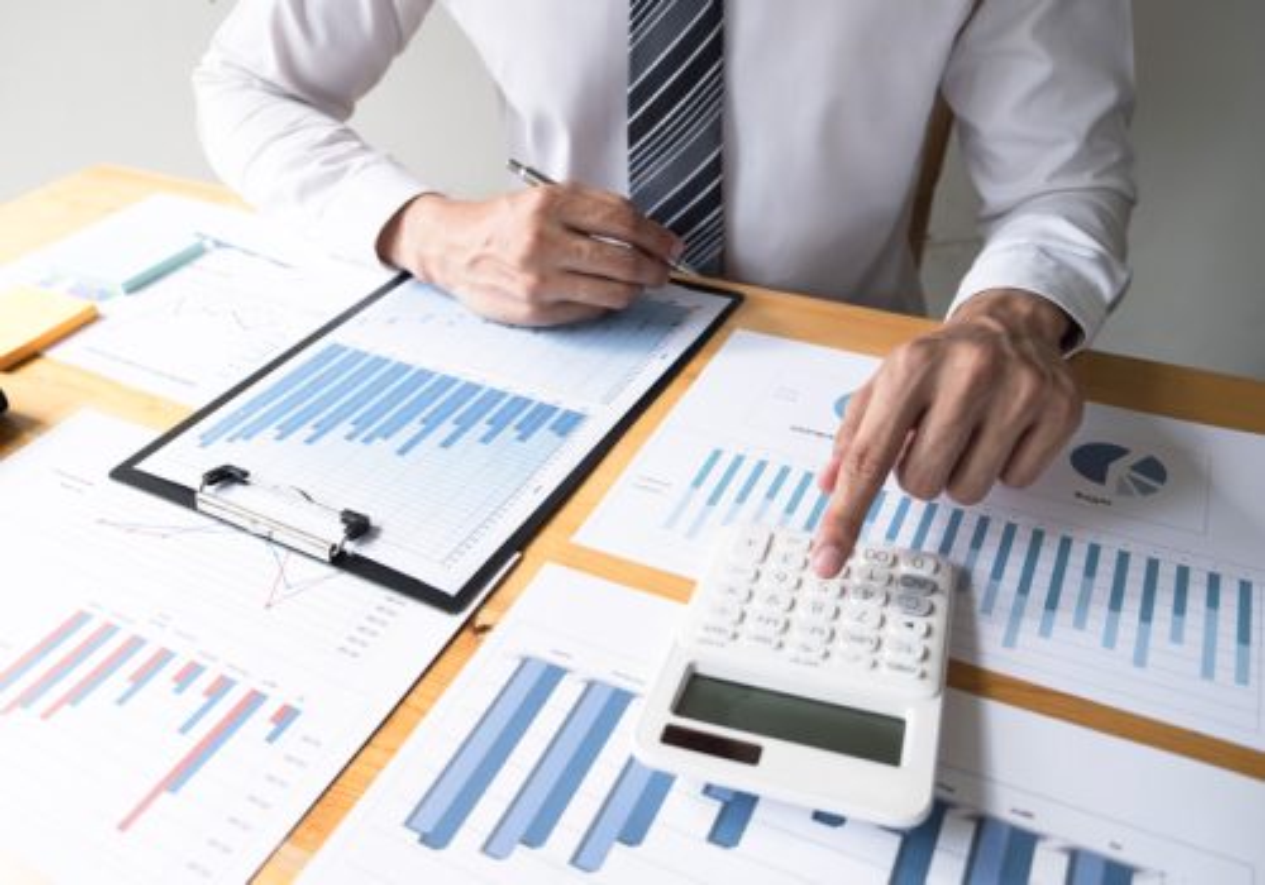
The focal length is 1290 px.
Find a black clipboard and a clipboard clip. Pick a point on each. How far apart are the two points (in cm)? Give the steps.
Black clipboard: at (363, 522), depth ≈ 60.2 cm
Clipboard clip: at (284, 514), depth ≈ 61.3 cm
Gap across the image ≈ 4.0 cm
Depth gap = 61.3 - 60.2 = 1.1 cm
Straight-line distance = sqrt(gap across the image^2 + depth gap^2) = sqrt(4.0^2 + 1.1^2) = 4.1 cm
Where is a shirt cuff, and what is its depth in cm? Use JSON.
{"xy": [1038, 284], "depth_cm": 72.2}
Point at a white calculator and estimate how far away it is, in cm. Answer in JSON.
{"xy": [808, 678], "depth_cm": 51.3}
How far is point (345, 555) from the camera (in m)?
0.591
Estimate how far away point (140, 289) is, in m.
0.822
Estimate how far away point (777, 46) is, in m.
0.855
